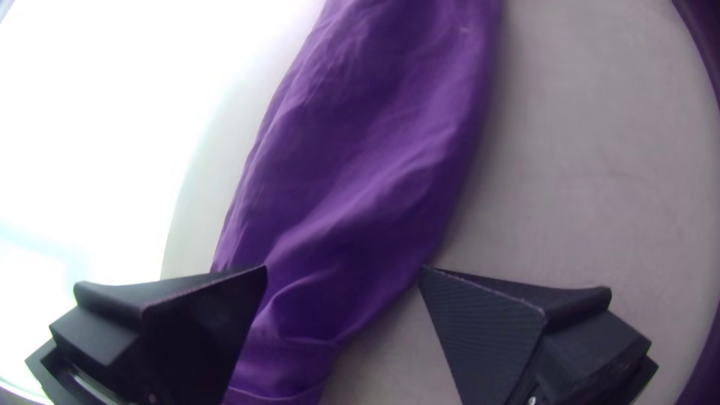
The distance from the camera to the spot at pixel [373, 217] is 11.6 centimeters.
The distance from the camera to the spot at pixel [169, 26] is 37.8 centimeters.
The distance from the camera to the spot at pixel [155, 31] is 35.8 centimeters.
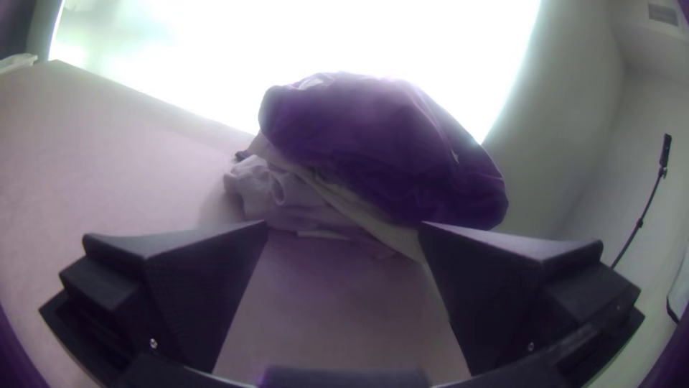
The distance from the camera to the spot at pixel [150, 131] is 33.1 centimeters.
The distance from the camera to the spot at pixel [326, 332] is 18.9 centimeters.
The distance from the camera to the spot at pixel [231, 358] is 12.7 centimeters.
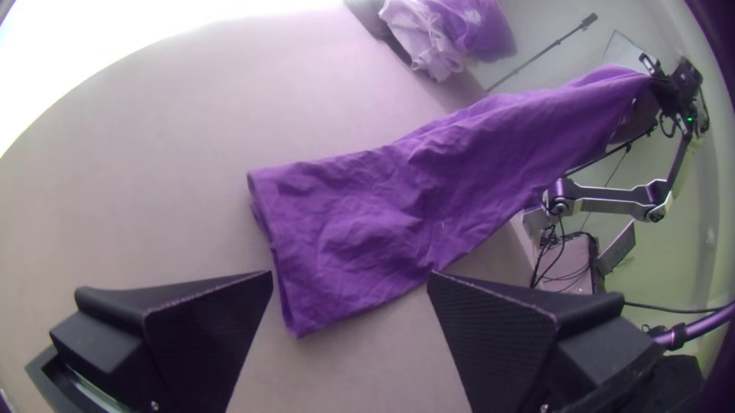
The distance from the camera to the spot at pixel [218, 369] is 6.3 centimeters.
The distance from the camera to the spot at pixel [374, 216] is 29.3 centimeters.
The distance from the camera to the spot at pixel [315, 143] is 31.0 centimeters.
